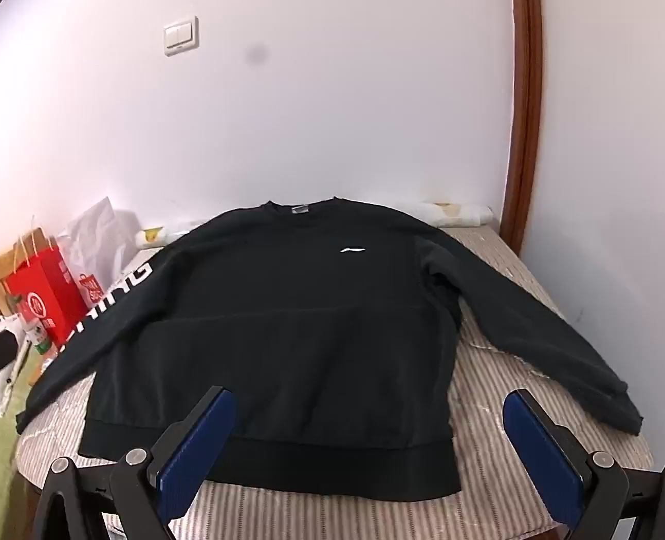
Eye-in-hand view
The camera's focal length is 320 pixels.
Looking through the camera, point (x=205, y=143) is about 0.677 meters away.
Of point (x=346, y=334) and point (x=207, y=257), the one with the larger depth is point (x=207, y=257).
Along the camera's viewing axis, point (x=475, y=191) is 0.737 meters out.
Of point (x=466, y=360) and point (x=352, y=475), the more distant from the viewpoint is point (x=466, y=360).
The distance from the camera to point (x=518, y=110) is 0.601 meters.
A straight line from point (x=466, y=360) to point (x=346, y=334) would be 0.162 meters long.
